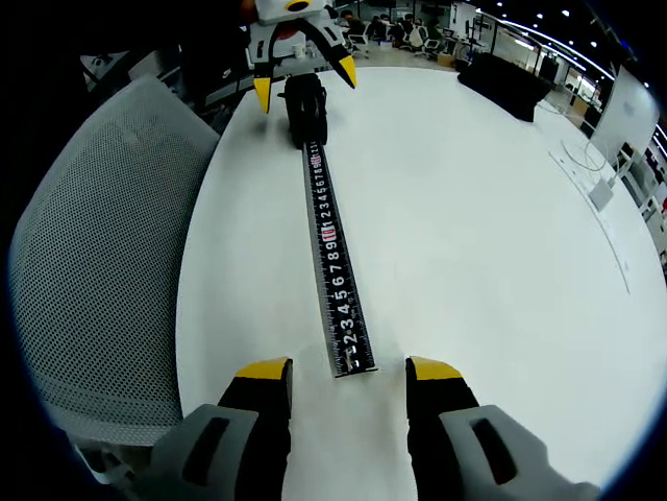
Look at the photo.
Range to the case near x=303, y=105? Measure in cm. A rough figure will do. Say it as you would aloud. Twenty centimetres.
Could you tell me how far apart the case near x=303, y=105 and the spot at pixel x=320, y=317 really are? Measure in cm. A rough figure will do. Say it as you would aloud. Twenty-two centimetres.
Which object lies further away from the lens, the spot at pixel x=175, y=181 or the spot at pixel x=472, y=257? The spot at pixel x=175, y=181.
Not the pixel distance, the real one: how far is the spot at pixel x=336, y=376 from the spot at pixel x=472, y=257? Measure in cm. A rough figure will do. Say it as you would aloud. Fourteen centimetres.
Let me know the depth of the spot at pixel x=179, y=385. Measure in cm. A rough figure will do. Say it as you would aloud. Thirteen centimetres.
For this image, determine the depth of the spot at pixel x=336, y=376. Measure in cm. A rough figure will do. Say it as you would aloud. Thirteen centimetres.
